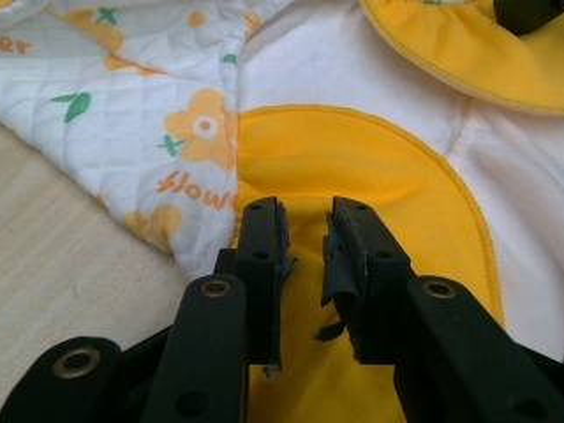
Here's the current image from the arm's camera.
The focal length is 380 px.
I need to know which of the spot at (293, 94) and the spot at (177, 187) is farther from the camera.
spot at (293, 94)
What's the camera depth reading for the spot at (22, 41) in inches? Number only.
4.7
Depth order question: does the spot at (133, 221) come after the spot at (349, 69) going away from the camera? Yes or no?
no
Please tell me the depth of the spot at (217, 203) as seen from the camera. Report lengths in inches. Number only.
3.8
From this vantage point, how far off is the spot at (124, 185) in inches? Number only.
3.9
